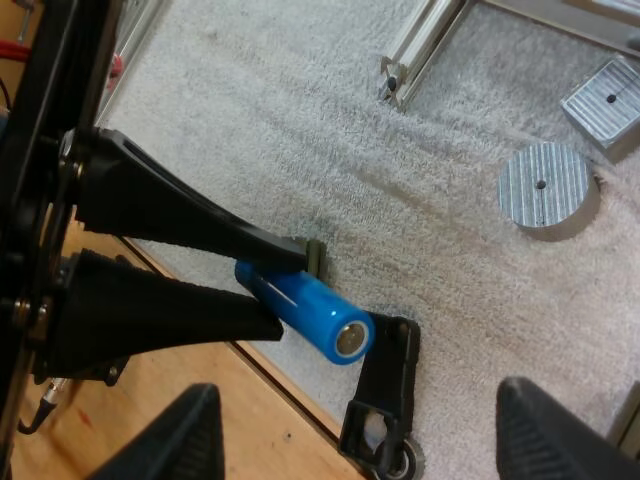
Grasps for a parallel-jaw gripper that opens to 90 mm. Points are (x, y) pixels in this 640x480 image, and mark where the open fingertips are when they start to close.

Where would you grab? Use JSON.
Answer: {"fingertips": [[492, 179], [617, 218]]}

